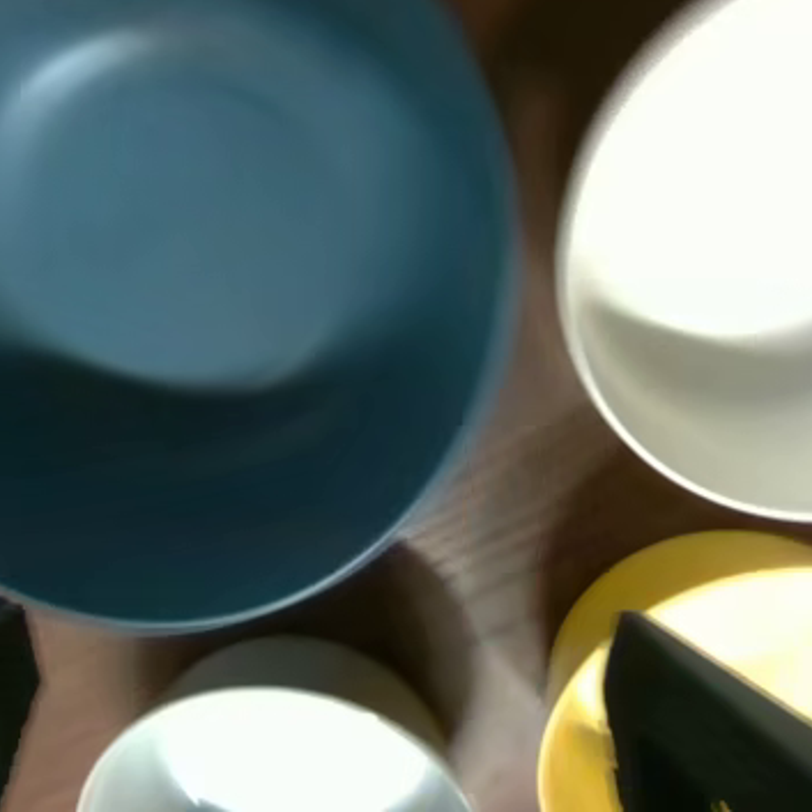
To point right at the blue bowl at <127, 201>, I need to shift 0.05 m left and 0.03 m up.
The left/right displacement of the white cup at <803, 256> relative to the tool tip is 0.13 m right.
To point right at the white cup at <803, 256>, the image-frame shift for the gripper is up.
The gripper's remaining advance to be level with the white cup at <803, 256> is 0.12 m.
